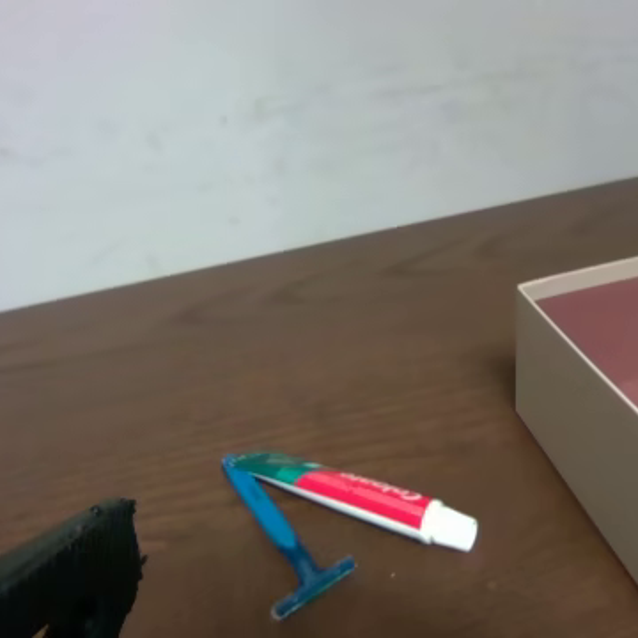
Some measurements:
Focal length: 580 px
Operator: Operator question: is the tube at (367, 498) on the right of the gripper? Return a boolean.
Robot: false
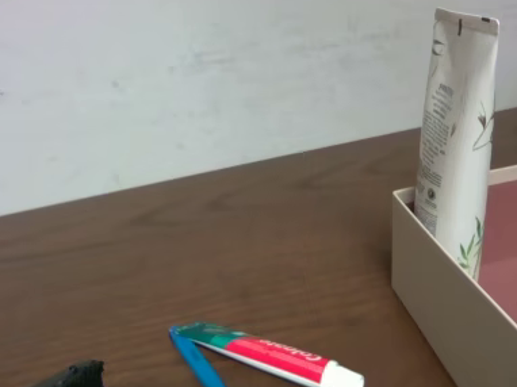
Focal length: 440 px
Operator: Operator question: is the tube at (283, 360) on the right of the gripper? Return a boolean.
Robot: false
